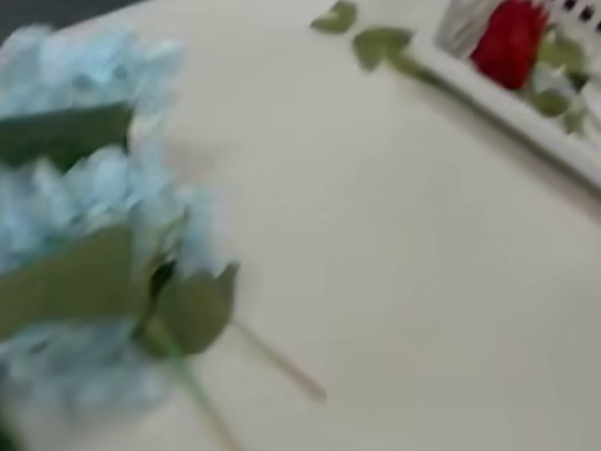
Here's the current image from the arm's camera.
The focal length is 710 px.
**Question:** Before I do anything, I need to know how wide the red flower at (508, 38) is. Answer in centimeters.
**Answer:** 6.1

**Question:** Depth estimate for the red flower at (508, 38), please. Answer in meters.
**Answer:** 0.753

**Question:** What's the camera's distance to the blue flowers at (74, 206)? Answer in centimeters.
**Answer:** 36.9

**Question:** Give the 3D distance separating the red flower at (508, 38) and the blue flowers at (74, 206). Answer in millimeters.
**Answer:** 553

